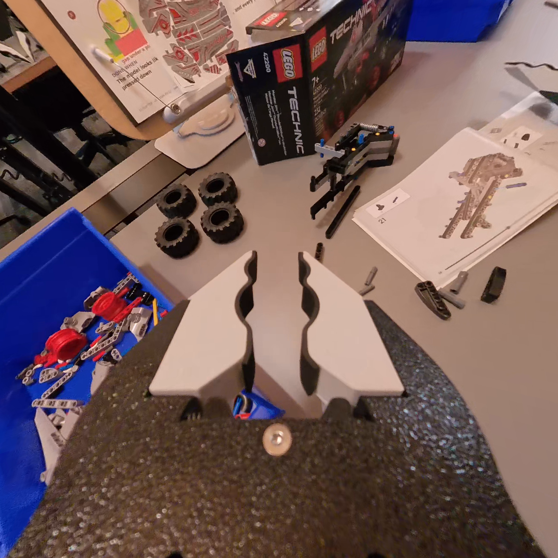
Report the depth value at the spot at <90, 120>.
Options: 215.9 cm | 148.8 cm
215.9 cm
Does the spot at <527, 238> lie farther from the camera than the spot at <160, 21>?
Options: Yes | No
No
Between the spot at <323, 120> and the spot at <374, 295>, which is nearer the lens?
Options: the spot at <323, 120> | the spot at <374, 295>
the spot at <374, 295>
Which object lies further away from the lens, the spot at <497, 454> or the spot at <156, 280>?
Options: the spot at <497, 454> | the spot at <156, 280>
the spot at <156, 280>
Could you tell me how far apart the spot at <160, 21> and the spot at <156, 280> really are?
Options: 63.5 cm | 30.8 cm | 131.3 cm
30.8 cm
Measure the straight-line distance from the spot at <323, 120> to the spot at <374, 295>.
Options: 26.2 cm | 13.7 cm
26.2 cm
